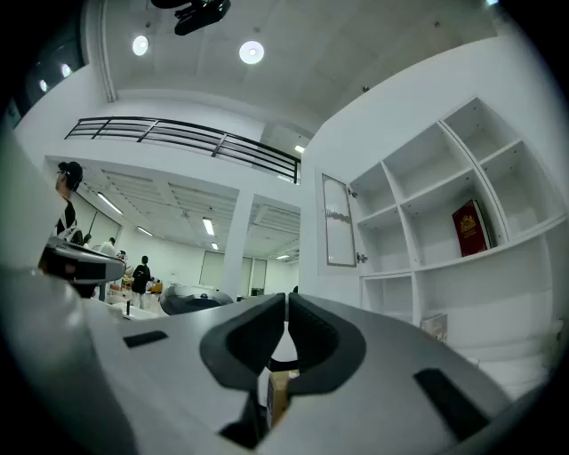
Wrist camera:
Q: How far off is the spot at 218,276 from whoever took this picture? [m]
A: 6.210 m.
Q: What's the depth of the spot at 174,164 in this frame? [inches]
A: 59.2 in.
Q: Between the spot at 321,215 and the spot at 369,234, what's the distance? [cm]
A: 41.8 cm.
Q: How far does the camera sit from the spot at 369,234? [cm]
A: 82.5 cm.
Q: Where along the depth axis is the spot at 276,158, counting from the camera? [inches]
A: 103.3 in.
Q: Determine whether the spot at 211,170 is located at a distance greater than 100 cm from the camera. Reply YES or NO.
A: YES.
